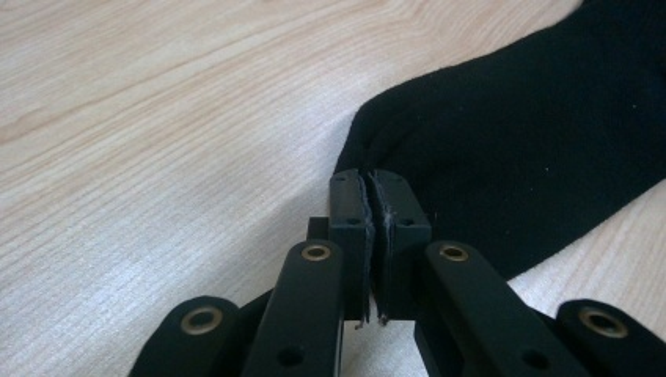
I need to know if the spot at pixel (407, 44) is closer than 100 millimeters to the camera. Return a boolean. false
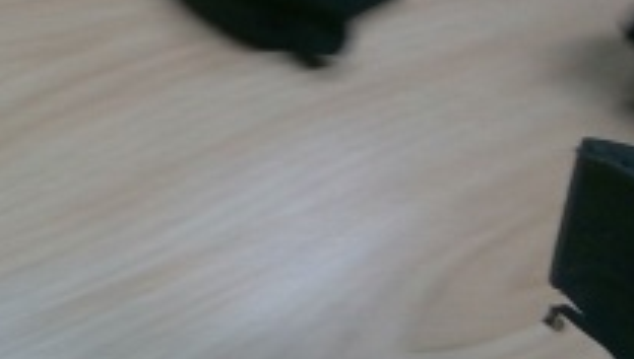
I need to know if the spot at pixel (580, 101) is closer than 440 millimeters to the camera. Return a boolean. true
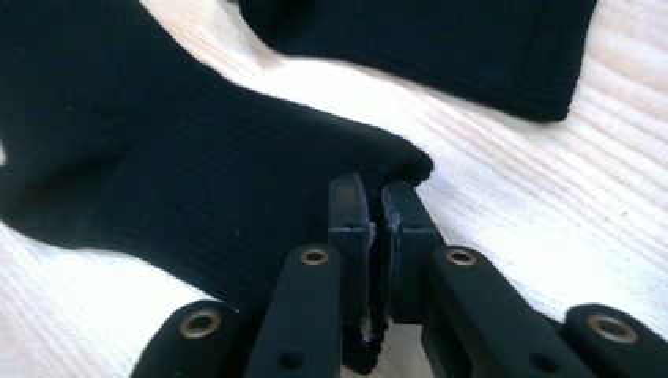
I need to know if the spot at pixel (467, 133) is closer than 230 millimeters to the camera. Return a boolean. true
